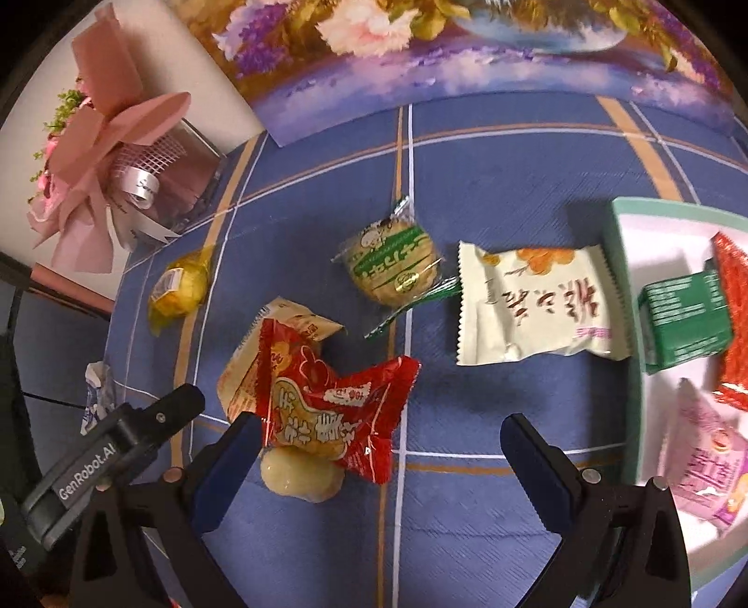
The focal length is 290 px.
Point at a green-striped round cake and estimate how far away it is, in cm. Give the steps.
Location: (398, 265)
Opposite edges: (359, 288), (429, 235)
Span in pixels = √((429 - 359)² + (288 - 235)²) = 88 px
True span ≈ 4.8 cm
Distance = focal length × true span / span in pixels = 290 × 4.8 / 88 = 15.8 cm
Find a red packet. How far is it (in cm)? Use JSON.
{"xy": [327, 416], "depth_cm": 11.5}
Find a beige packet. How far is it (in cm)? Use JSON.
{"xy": [243, 372], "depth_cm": 14.5}
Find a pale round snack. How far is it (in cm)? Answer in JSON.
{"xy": [301, 477], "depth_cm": 13.3}
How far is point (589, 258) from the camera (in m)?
0.12
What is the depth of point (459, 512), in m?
0.12
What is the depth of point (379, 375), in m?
0.12
